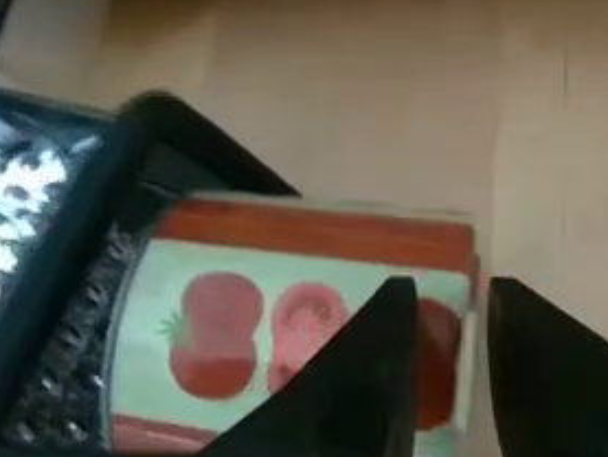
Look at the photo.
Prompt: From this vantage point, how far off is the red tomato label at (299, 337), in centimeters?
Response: 11.7 cm

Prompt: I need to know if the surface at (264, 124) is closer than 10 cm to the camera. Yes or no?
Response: no

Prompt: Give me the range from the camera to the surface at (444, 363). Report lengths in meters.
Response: 0.108 m

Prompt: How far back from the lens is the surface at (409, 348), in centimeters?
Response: 8.0 cm

